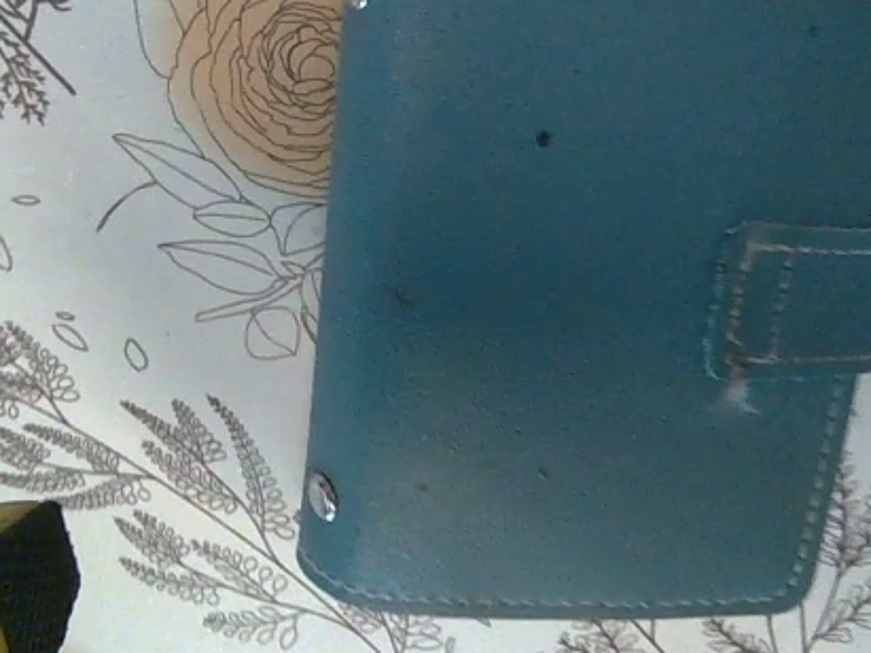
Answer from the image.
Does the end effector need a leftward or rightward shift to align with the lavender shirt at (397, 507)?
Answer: no lavender shirt in view
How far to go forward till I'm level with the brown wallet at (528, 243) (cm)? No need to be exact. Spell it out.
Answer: not in the image
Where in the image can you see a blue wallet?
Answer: (611, 244)
